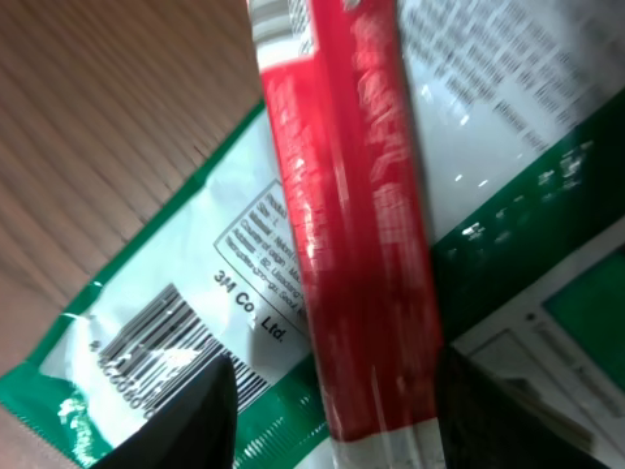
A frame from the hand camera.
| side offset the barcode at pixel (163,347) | 4.1 cm to the left. |
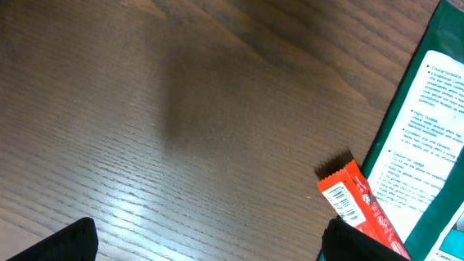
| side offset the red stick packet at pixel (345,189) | 9.9 cm to the right. |
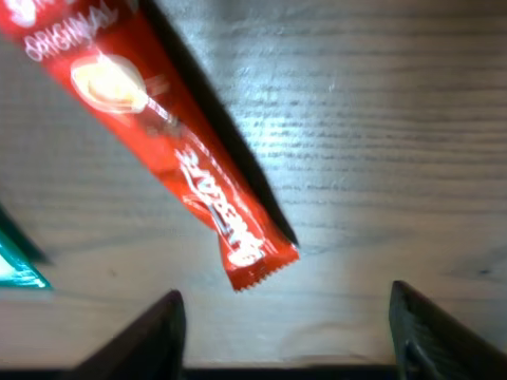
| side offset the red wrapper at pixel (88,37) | 4.1 cm to the left. |
